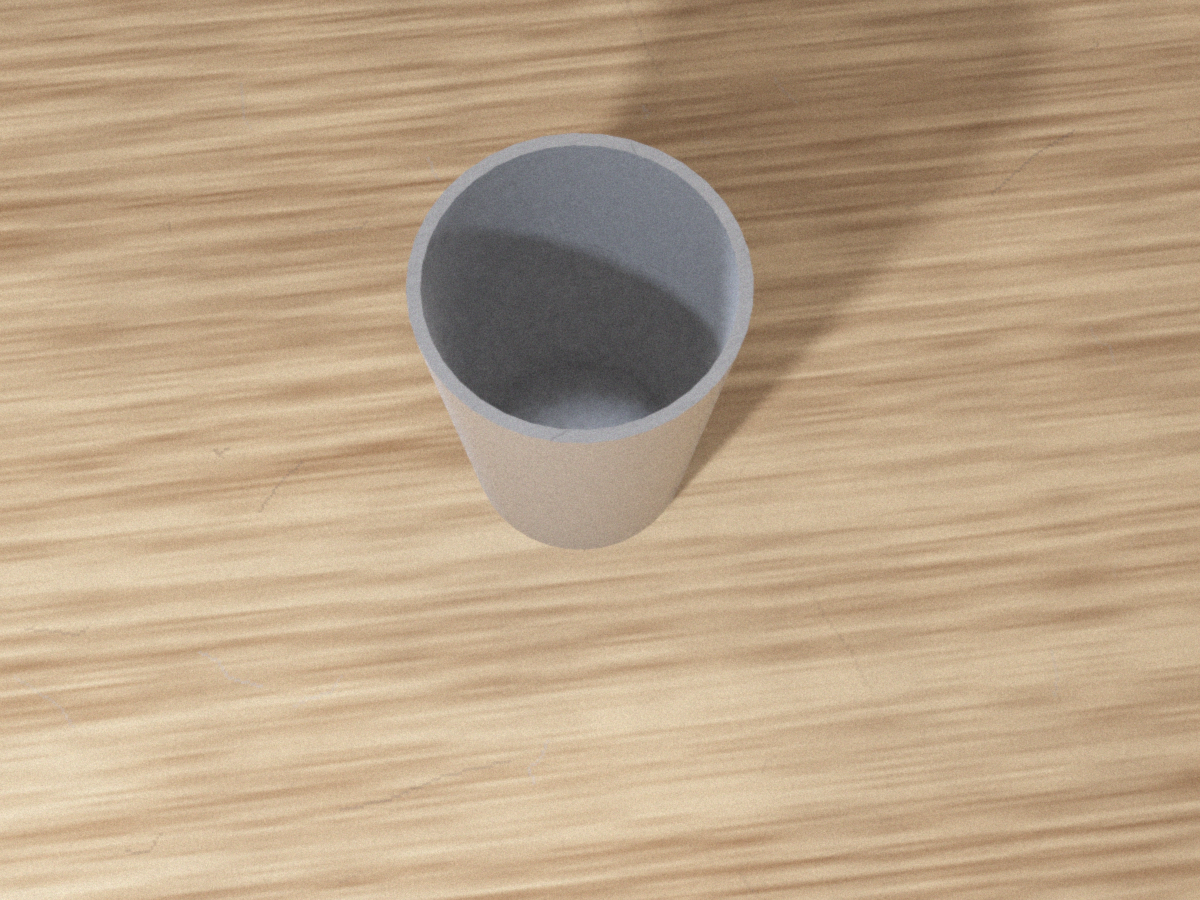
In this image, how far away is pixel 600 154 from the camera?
0.522 m

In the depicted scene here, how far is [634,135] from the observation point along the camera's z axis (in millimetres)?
623

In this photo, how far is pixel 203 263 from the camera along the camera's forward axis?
60.8cm

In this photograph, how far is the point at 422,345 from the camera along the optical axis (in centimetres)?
50.0

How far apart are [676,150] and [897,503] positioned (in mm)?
111

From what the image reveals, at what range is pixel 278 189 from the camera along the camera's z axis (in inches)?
24.26

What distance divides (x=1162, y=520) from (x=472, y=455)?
169mm

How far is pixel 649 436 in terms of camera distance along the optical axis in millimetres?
498

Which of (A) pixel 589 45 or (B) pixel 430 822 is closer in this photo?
(B) pixel 430 822

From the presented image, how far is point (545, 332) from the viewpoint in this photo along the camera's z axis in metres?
0.579

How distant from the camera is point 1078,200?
24.27 inches

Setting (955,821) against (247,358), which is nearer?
(955,821)

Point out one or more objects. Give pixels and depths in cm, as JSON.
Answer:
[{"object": "cup", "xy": [579, 327], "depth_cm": 58.0}]

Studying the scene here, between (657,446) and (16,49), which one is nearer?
(657,446)

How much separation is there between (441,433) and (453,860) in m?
0.106

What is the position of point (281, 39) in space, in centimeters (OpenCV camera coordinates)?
(-8.4, -10.8, 63.4)

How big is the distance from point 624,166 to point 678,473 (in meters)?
0.074

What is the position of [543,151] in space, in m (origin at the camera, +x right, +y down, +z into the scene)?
(-0.012, -0.064, 0.520)
